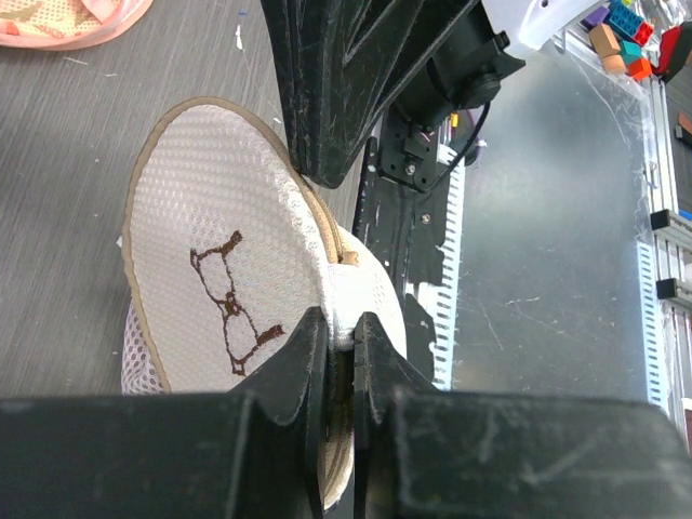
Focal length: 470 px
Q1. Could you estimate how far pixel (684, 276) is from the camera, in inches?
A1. Somewhere near 29.2 inches.

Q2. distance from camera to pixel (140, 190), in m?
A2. 0.216 metres from the camera.

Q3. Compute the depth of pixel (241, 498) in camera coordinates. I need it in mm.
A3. Pixel (241, 498) sits about 32 millimetres away.

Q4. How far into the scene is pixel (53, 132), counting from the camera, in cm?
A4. Roughly 35.1 centimetres from the viewpoint.

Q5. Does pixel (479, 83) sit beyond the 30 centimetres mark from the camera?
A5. Yes.

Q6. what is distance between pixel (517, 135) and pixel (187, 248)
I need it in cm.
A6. Close to 54.0 centimetres.

